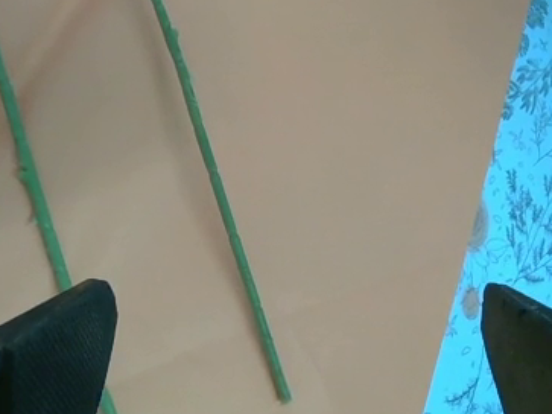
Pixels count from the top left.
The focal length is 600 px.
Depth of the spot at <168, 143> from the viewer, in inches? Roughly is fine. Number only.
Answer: 11
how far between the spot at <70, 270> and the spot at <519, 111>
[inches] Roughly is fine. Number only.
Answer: 14
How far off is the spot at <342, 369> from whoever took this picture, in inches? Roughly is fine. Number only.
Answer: 13
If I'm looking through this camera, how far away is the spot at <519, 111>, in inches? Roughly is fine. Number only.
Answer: 18
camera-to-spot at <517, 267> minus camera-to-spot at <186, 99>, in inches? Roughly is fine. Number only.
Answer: 6
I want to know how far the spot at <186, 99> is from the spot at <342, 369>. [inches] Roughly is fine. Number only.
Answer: 6
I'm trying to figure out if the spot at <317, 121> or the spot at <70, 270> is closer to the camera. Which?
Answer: spot at <70, 270>
